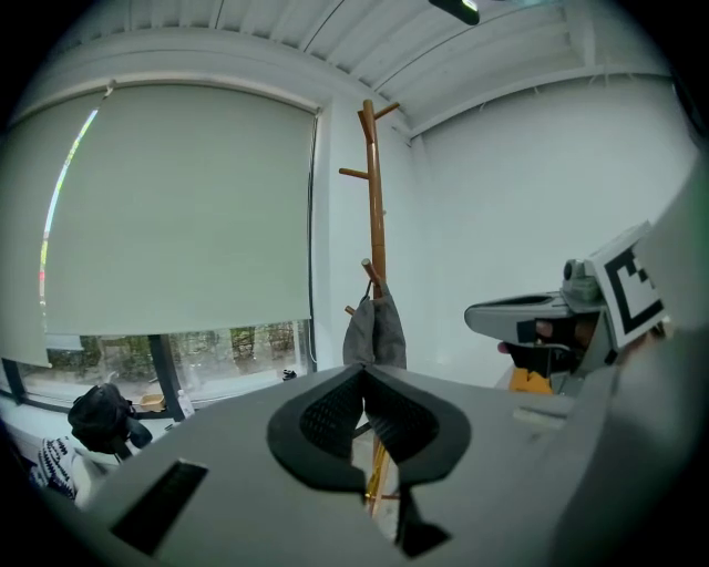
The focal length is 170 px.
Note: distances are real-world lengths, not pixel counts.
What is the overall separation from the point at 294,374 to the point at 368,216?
44.90 inches

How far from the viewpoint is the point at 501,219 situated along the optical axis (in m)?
1.030

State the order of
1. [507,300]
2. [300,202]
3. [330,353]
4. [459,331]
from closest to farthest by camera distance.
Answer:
[507,300], [330,353], [300,202], [459,331]

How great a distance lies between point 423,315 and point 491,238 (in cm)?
88.4

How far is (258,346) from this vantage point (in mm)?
959

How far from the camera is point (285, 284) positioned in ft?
3.106

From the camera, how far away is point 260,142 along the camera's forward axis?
0.810 metres

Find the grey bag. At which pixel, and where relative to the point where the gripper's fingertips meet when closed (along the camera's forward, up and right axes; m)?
(374, 329), offset (0.233, -0.046, 0.031)

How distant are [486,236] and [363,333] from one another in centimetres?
139.8

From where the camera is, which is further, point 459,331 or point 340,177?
point 459,331

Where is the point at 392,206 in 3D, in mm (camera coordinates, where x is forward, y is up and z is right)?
(1249, 605, 287)

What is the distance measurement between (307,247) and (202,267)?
0.611 meters

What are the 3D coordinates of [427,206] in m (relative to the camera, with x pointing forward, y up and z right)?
(1.514, 0.758, 0.701)

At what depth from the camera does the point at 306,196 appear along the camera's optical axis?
40.65 inches

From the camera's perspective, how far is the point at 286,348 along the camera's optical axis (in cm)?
107.6

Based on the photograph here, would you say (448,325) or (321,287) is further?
(448,325)

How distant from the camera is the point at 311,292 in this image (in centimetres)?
105.3

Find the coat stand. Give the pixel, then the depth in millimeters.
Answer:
[371, 199], 389 millimeters

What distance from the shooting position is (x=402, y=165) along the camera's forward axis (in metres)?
1.383
